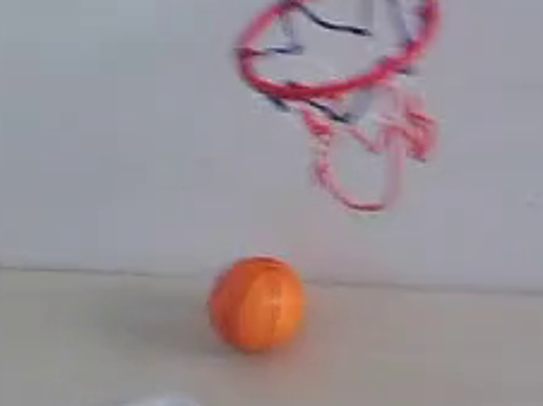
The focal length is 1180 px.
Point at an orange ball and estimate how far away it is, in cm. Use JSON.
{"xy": [255, 303], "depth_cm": 71.8}
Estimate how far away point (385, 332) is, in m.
0.738
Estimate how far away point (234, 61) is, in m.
0.714
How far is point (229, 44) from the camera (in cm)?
71.1
